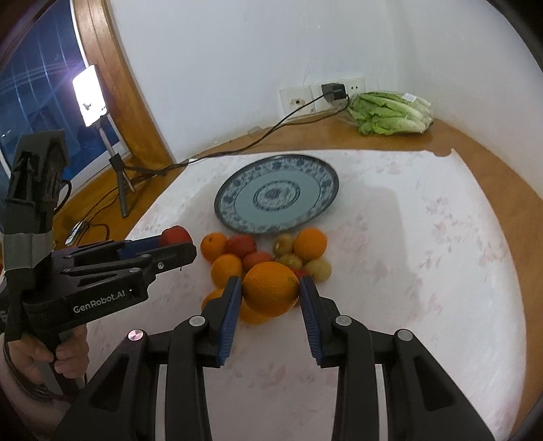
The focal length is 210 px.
Moving straight from the camera at a steady speed, which of the orange at pixel (270, 285) or the plugged-in charger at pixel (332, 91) would be reached sooner? Answer: The orange.
Sorting objects by depth in ascending order, with depth measured from the camera, which comes first, the plugged-in charger or the orange at pixel (270, 285)? Answer: The orange.
